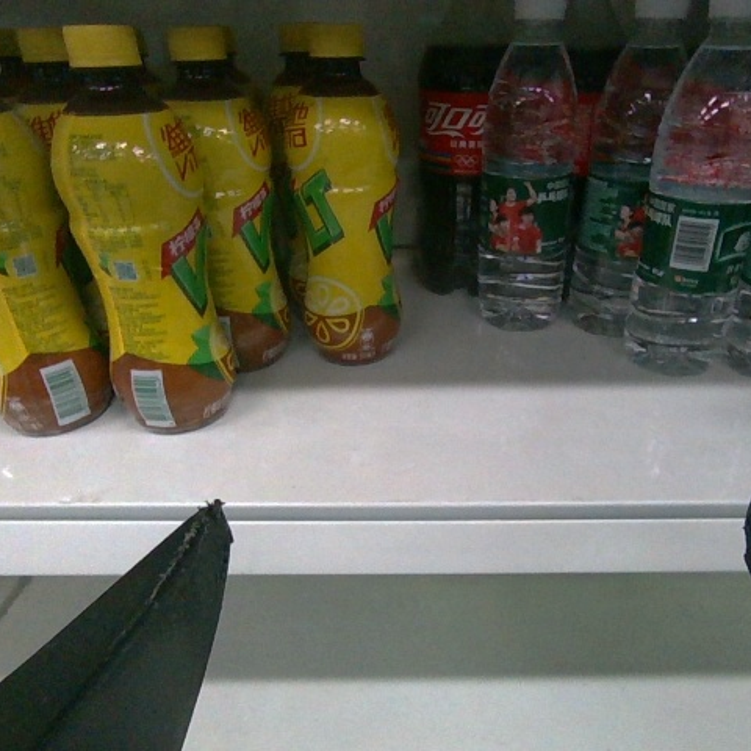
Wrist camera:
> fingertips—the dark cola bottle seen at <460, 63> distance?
The gap is 425 mm.
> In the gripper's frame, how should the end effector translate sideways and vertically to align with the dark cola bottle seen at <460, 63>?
The gripper should go 18 mm to the right and 45 mm up.
